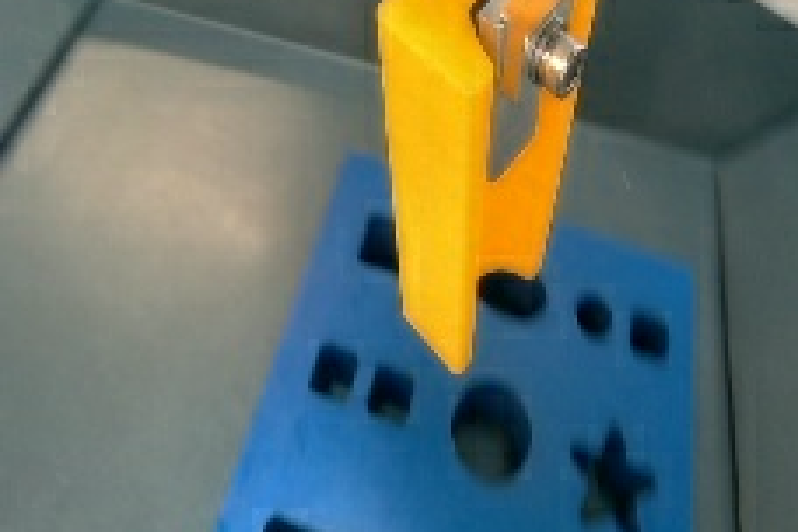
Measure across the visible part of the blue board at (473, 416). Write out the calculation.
Real size ≈ 23.7 cm
Endpoints: (257, 416), (691, 416)
Apparent size = 691 - 257 = 434 px
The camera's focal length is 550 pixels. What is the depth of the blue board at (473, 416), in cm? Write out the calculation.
Depth = focal length × real size / apparent size = 550 × 23.7 / 434 = 30.0 cm
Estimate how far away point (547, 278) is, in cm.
33.2
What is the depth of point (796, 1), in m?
0.07
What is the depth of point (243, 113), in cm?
43.2
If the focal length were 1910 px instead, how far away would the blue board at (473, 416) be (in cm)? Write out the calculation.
Depth = focal length × real size / apparent size = 1910 × 23.7 / 434 = 104.3 cm
